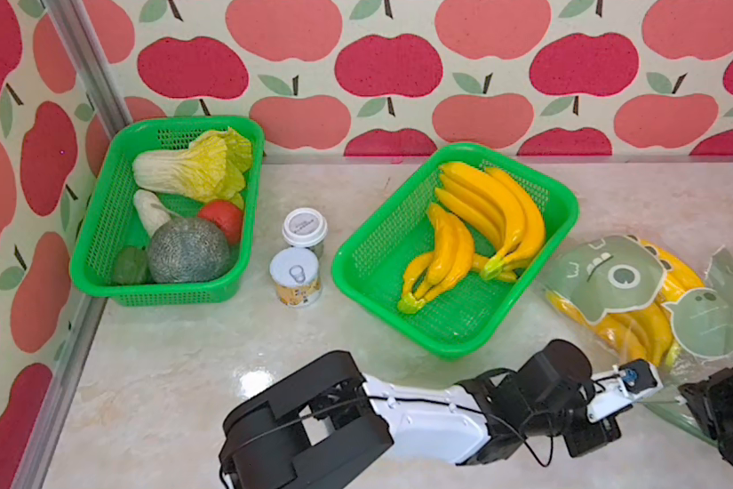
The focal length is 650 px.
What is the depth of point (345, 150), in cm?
126.3
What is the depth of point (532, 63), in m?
1.124
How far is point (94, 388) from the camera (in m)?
0.947
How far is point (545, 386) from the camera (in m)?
0.675
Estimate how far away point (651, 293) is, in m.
0.931
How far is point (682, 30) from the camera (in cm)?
106.7
